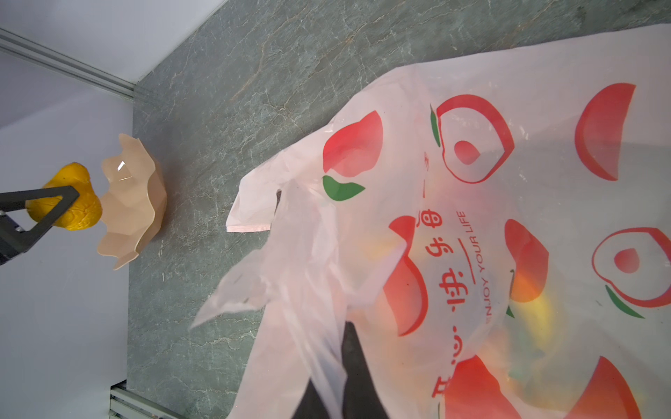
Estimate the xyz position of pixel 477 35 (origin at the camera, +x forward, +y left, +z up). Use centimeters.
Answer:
(22.7, -13.9, 15.4)

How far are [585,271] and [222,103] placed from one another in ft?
1.659

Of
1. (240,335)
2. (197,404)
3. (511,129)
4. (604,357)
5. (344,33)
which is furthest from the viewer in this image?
(197,404)

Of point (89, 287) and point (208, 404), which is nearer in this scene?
point (208, 404)

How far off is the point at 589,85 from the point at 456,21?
12.8 centimetres

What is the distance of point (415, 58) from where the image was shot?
10.05 inches

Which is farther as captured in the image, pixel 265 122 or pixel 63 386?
pixel 63 386

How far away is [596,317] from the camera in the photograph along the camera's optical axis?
6.34 inches

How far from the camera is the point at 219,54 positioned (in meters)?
0.438

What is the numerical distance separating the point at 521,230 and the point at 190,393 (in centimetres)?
52.9

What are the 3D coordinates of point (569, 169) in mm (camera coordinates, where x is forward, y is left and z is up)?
(180, -180, 26)

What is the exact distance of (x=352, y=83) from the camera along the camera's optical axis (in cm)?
29.2

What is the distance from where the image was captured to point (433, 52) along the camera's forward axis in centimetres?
24.6

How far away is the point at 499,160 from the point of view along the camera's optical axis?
20.0 cm

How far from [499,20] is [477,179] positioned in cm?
14.6

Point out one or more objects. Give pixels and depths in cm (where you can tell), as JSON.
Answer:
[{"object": "pear", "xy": [73, 213], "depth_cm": 30.2}, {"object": "desk", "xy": [217, 108], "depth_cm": 42.5}, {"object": "dish", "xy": [131, 203], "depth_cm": 52.9}, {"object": "bag", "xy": [473, 217]}]

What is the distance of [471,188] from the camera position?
0.656 ft

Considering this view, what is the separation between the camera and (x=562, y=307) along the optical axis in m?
0.169
